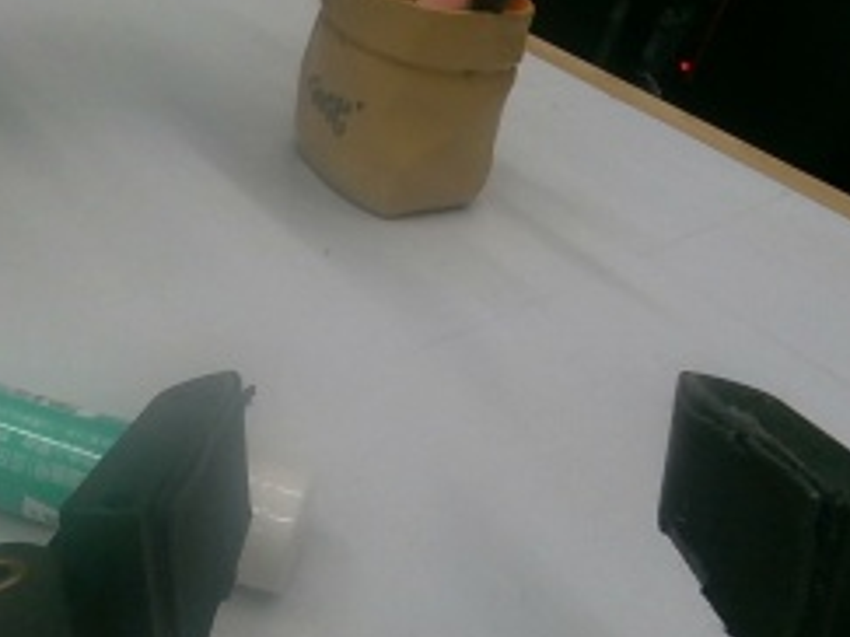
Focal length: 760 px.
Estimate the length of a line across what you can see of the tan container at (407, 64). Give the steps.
Real size ≈ 7.8 cm
Edges: (298, 95), (501, 110)
Size in pixels = sqrt((501 - 298)^2 + (110 - 95)^2) = 204 px
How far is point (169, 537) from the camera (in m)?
0.073
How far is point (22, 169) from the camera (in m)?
0.267
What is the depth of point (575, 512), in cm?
19.7
